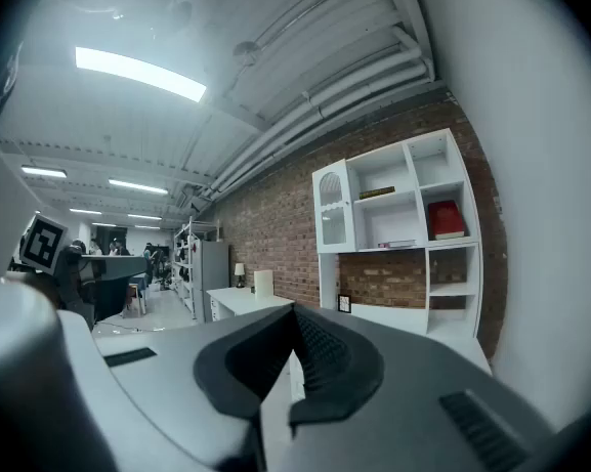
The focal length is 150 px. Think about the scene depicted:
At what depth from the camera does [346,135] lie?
1341 mm

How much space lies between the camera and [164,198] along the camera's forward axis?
372.3 cm

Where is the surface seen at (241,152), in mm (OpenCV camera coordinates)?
(-892, -1373, 2273)

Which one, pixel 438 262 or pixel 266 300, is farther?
pixel 266 300

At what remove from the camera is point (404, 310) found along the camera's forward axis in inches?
35.32

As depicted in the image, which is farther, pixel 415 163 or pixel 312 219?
pixel 312 219

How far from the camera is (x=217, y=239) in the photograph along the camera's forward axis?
3096 mm

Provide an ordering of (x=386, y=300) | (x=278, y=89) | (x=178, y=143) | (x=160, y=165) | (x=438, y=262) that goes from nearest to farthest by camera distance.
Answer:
(x=438, y=262) → (x=386, y=300) → (x=278, y=89) → (x=178, y=143) → (x=160, y=165)

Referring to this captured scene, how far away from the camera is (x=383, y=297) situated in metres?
1.07

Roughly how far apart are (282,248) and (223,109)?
170.0 cm

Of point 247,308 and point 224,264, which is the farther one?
point 224,264

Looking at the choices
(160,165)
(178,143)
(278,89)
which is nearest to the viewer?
(278,89)

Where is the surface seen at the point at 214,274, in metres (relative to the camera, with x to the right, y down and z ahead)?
(-1.408, 0.685, 2.495)

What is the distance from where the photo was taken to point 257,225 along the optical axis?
2253 millimetres

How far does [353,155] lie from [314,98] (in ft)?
2.00

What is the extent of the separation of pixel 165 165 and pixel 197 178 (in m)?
0.70

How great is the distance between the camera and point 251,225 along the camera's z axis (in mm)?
2372

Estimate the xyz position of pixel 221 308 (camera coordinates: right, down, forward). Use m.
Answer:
(-0.967, 0.961, 1.833)

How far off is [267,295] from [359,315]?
113.0 centimetres

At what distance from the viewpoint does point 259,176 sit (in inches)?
91.67

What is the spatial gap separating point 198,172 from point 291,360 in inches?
137.55

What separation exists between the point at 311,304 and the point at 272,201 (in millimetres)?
1370

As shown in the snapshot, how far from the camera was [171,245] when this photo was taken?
4.88 meters
